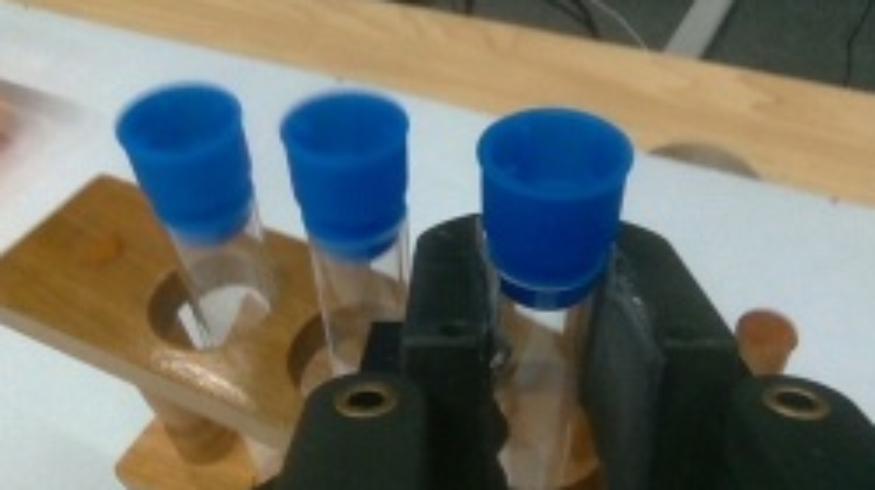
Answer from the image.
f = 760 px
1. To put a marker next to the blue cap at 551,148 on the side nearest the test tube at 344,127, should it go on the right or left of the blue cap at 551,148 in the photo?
Left
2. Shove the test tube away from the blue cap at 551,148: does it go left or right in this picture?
Left
